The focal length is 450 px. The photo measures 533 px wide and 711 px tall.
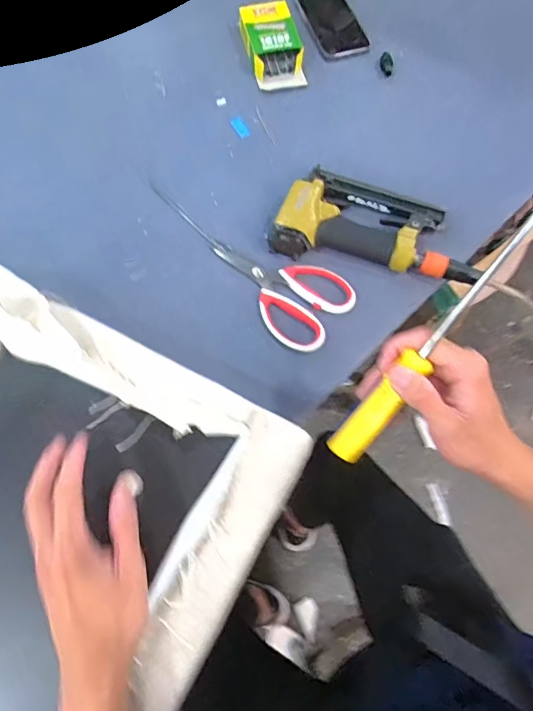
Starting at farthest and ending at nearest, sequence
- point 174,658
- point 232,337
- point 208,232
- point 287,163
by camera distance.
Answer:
point 287,163 → point 208,232 → point 232,337 → point 174,658

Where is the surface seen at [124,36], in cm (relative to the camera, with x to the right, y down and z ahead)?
(-23.3, -52.2, 73.0)

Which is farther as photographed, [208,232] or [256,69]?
[256,69]

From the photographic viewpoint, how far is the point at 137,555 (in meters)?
0.34

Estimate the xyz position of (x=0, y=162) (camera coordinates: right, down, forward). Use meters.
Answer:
(-0.366, -0.266, 0.612)

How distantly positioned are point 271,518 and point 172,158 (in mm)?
486

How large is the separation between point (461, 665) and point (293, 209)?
0.51 metres

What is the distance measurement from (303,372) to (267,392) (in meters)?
0.05

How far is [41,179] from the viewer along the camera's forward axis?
0.59 metres

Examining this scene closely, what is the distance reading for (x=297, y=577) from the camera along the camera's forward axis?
109.3 centimetres

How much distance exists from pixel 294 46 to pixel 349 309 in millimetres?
442

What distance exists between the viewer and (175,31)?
0.74 metres

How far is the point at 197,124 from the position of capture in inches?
25.37

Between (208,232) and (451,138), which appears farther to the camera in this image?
(451,138)

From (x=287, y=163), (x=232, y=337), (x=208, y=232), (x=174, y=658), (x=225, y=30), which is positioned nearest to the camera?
(x=174, y=658)

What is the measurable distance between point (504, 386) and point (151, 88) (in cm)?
123.1

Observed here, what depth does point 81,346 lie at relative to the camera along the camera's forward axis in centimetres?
43.9

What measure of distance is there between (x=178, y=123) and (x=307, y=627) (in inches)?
43.06

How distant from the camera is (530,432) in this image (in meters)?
1.27

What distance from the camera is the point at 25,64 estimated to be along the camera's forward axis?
68.8cm

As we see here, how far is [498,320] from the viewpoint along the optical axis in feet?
4.45

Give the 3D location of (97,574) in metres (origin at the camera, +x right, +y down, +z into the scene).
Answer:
(-0.120, 0.156, 0.314)

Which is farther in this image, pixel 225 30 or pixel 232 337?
pixel 225 30
